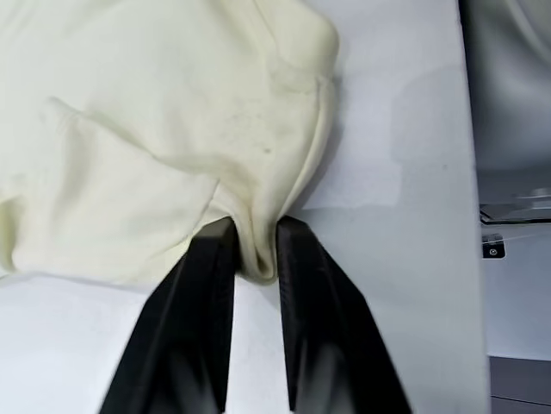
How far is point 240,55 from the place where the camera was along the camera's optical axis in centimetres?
11.0

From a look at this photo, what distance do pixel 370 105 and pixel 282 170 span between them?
0.043 metres

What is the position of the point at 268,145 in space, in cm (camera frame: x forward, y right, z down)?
(9.9, -0.2, -2.8)

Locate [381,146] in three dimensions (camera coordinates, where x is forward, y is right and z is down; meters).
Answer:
(0.096, 0.040, -0.026)

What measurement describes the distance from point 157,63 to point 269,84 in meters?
0.063

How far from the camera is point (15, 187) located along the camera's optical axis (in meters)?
0.156

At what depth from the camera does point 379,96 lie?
0.320 ft

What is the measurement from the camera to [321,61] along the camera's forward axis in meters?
0.096

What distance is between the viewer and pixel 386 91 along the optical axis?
9.7cm

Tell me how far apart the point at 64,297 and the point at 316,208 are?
0.152m

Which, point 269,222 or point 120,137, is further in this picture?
point 120,137

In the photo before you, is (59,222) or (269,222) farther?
(59,222)

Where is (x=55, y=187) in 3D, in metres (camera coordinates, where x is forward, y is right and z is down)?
(0.139, -0.116, -0.016)

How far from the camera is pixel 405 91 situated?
0.096 meters

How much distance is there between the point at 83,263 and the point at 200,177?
3.29 inches

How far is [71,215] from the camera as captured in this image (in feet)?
0.453

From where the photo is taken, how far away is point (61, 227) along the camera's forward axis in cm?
14.0

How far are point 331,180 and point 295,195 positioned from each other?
0.016 meters

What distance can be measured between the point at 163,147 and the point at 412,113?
0.103 meters

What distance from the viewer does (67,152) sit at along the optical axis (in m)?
0.136

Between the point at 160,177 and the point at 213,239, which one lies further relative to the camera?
the point at 160,177
